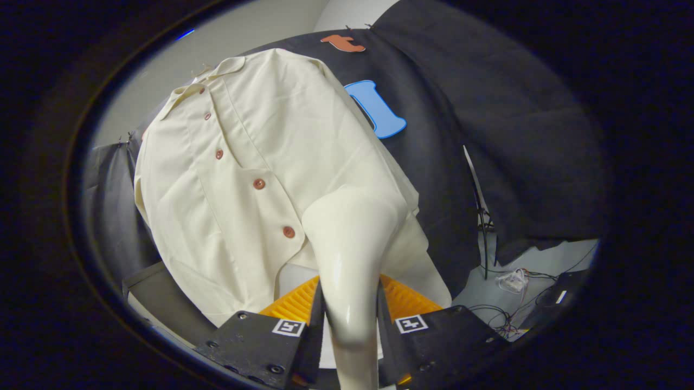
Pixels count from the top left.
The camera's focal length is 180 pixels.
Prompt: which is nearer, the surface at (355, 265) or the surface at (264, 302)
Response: That's the surface at (355, 265).

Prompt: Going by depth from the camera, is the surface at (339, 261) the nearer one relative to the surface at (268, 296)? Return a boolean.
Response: True

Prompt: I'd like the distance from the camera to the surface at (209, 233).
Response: Estimated at 17.3 cm.

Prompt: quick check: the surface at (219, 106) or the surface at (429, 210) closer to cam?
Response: Should be the surface at (219, 106).

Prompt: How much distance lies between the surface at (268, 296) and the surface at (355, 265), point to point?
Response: 14.4 cm

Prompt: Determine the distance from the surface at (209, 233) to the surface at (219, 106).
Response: About 22.1 cm apart.

